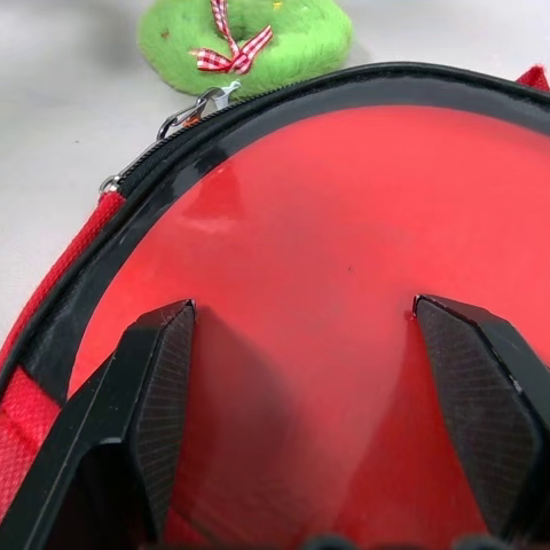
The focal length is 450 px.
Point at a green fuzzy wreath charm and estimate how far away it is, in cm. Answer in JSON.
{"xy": [268, 45], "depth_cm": 16.3}
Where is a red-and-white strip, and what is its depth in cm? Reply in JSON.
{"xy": [212, 62], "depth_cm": 15.9}
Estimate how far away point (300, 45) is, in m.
0.164
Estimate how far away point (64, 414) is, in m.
0.063
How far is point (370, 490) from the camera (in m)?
0.087
